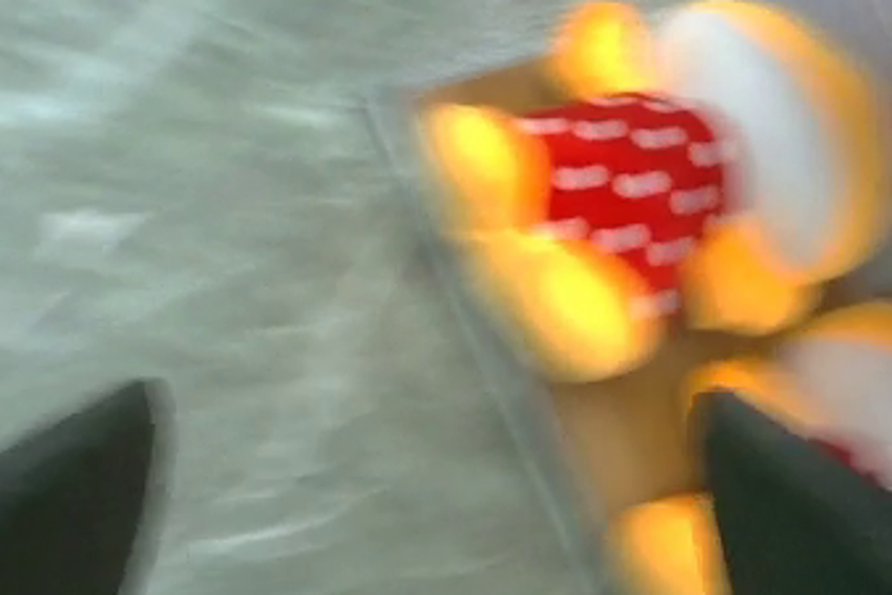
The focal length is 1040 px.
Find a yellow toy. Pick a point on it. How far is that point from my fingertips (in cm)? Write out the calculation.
Where the fingertips would meet: at (422, 410), depth ≈ 14.9 cm
Yellow toy: at (711, 175), depth ≈ 34.5 cm
Forward = object depth - fingertip depth = 34.5 - 14.9 = 19.6 cm
Right of the fingertips ≈ 8.9 cm
Down from the fingertips ≈ -5.4 cm
Total distance = √(forward² + right² + down²) = √(19.6² + 8.9² + (-5.4)²) = 22.2 cm
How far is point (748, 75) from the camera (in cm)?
35.5
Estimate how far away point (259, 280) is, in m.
0.344
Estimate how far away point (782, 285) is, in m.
0.350
